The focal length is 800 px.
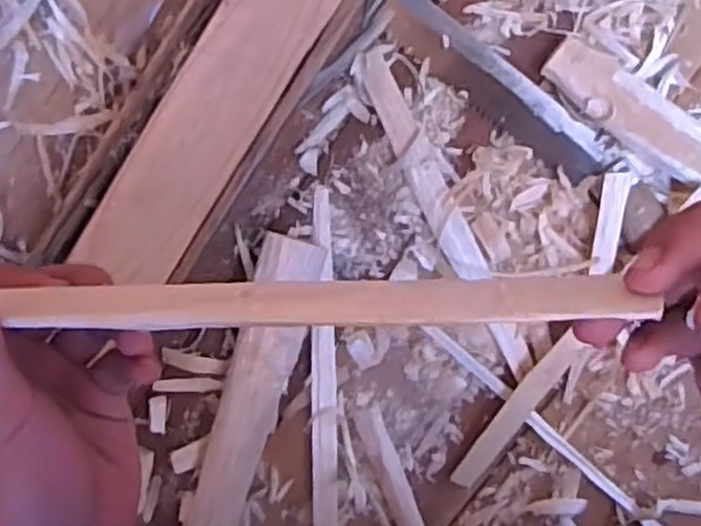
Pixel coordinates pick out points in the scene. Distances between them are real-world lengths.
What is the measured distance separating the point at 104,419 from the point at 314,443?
0.258 meters

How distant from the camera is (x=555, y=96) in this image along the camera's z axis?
1.794 ft

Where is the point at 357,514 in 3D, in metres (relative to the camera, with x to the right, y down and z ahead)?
(0.005, 0.182, 0.565)

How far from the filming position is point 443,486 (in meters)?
0.568

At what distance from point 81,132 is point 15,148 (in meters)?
0.046

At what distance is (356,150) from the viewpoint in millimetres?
553

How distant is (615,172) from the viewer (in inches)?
21.32

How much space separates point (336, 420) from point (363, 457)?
34 mm

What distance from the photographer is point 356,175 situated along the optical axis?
21.86 inches

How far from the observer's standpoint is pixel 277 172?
0.556 metres

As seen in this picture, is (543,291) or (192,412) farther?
(192,412)

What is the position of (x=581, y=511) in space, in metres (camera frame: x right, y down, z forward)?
(0.167, 0.179, 0.567)

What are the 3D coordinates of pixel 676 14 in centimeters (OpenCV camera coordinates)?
(21.5, -16.3, 54.6)

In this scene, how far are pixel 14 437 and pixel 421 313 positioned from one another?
0.472ft

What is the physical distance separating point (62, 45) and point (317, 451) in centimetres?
32.5

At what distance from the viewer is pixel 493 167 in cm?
54.5

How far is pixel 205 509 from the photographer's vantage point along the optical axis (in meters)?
0.540

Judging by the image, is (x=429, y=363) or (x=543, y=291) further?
(x=429, y=363)

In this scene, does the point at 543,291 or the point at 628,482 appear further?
the point at 628,482

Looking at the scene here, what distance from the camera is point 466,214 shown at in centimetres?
55.2

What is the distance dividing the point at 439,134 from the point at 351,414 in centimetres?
20.3
